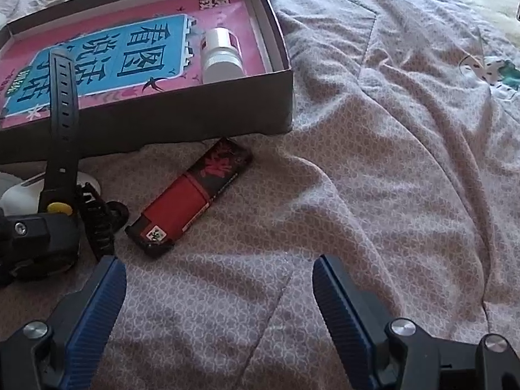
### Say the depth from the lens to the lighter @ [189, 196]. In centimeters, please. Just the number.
17.9

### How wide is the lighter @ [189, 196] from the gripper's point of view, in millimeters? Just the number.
24

